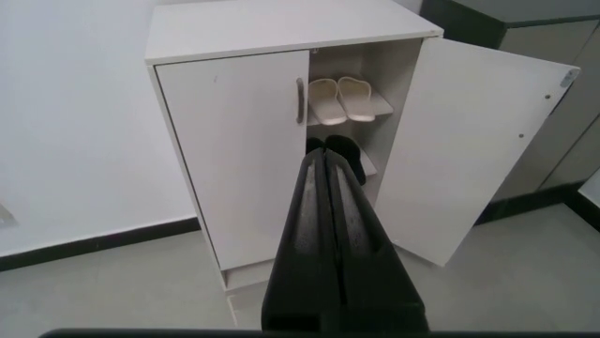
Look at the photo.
(1) Which is closer to the camera if you compare point (x=40, y=30) and point (x=465, y=241)?
Solution: Point (x=40, y=30)
(2) Which is closer to the camera if you compare point (x=229, y=24) and point (x=532, y=182)?
Solution: Point (x=229, y=24)
(3) Which is closer to the camera if you compare point (x=401, y=27) and point (x=37, y=312)?
Solution: Point (x=401, y=27)
(4) Tell me if point (x=266, y=60) is beyond 0.3 m from the camera.
Solution: Yes
